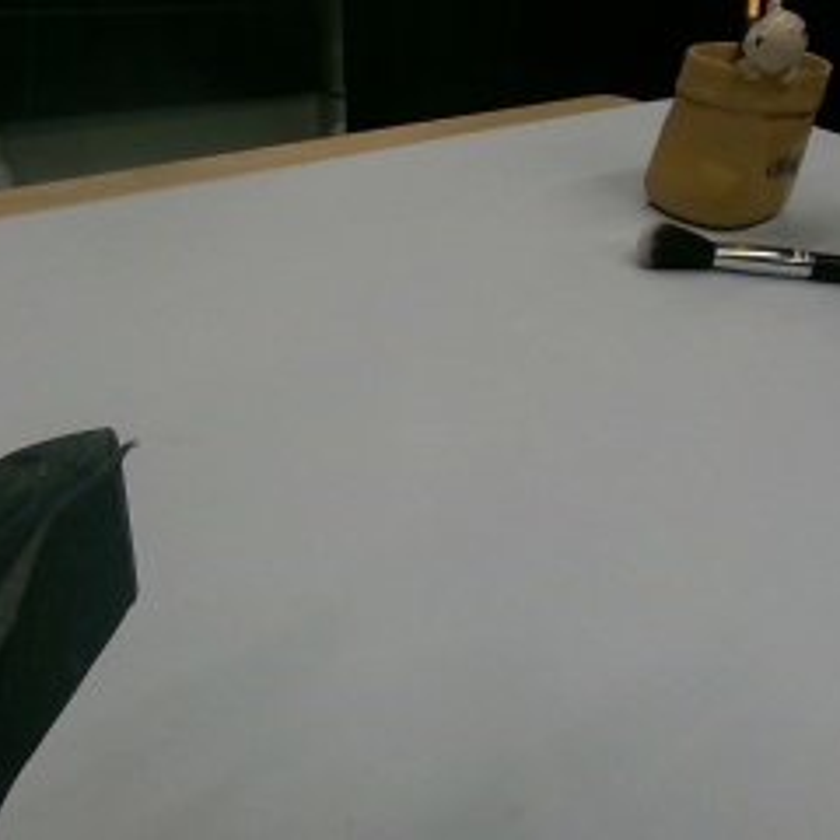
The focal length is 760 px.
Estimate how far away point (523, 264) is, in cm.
35.1
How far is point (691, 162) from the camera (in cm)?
38.3
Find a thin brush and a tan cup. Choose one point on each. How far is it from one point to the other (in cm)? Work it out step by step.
Thin brush: at (677, 250), depth ≈ 34.6 cm
Tan cup: at (740, 124), depth ≈ 36.4 cm
Difference in the image plane ≈ 7.5 cm
Depth difference = 36.4 - 34.6 = 1.8 cm
Distance = √(difference in the image plane² + depth difference²) = √(7.5² + 1.8²) = 7.7 cm
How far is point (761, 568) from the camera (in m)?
0.20
